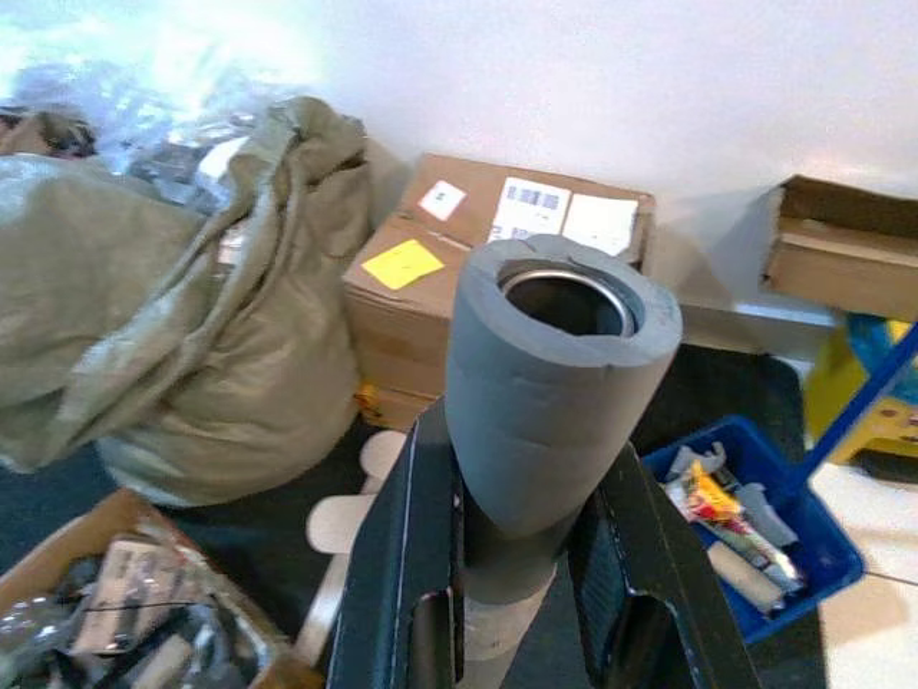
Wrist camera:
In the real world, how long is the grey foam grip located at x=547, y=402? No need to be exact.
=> 4 cm
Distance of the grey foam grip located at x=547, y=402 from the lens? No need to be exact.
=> 6 cm
